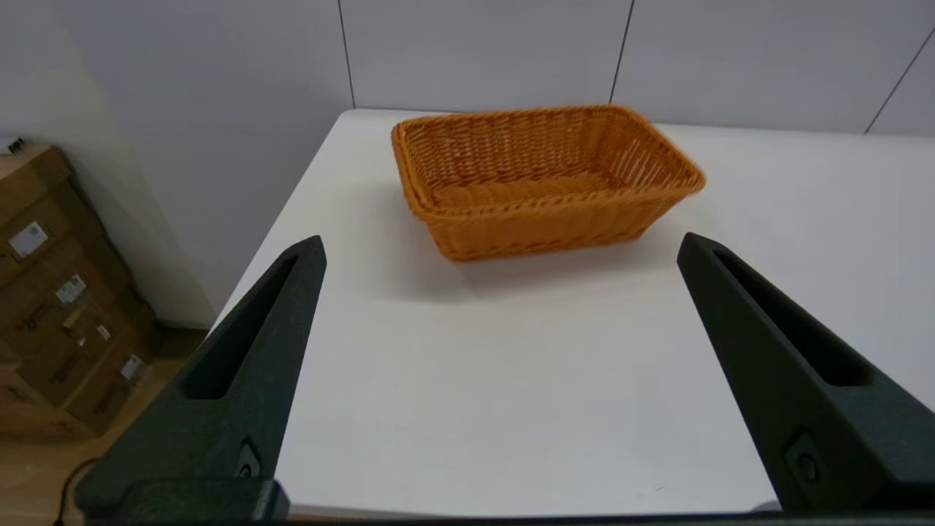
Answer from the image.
<question>Length of the basket at column 540, row 180 (longest side)?</question>
<answer>approximately 11.7 inches</answer>
<question>what depth is the basket at column 540, row 180 at</question>
<answer>approximately 24.0 inches</answer>
